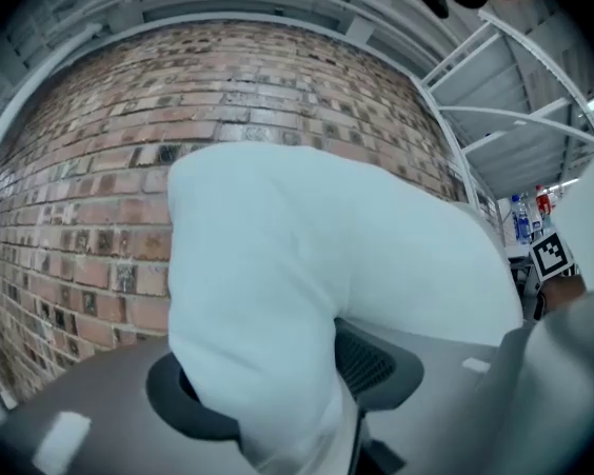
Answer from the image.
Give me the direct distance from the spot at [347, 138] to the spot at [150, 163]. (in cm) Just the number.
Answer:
45
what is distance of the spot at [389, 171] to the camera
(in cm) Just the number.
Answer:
38
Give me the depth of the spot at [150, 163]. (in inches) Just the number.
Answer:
9
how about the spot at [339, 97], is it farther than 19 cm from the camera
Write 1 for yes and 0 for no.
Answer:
1
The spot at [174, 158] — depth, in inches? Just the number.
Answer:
9
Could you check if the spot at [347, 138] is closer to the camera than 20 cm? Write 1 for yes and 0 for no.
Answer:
0
